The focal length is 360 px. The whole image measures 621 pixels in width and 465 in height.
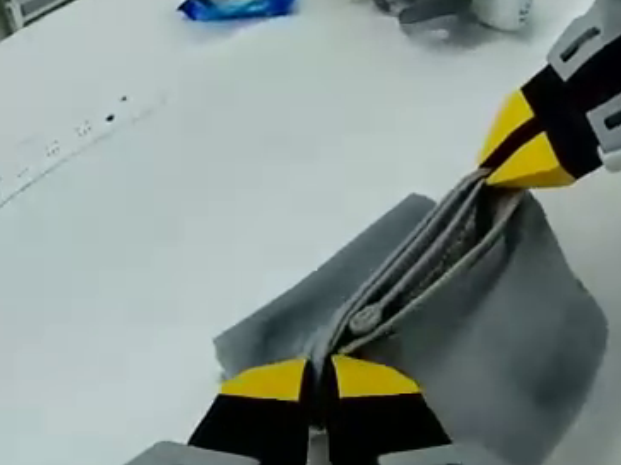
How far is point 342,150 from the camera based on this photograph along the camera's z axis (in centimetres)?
30.0

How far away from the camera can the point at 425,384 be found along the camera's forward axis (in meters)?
0.17

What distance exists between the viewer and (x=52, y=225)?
255 millimetres

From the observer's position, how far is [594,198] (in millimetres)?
270

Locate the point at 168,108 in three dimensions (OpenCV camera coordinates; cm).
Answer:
(-14.8, -12.4, 33.5)

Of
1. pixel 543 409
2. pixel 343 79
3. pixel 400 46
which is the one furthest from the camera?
pixel 400 46

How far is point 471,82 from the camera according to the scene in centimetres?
36.6

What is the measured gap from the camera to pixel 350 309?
0.13 meters

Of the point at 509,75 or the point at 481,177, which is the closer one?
the point at 481,177

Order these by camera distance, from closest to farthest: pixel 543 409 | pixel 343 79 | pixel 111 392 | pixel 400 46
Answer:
pixel 543 409 → pixel 111 392 → pixel 343 79 → pixel 400 46

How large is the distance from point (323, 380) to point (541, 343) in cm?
14.6

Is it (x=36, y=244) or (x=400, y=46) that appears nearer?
(x=36, y=244)

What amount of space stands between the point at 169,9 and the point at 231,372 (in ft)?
1.89

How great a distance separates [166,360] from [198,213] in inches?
4.40

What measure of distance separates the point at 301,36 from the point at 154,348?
0.40 meters

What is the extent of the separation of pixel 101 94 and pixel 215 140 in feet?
0.62

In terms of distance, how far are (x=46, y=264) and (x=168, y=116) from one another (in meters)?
0.18

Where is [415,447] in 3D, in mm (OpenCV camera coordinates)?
(21, 46, 65)

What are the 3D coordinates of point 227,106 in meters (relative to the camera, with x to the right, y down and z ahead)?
(-0.083, -0.122, 0.333)

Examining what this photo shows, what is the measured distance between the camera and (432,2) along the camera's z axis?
1.212ft

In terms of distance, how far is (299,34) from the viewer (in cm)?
42.0

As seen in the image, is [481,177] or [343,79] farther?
[343,79]

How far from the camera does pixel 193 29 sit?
17.23 inches
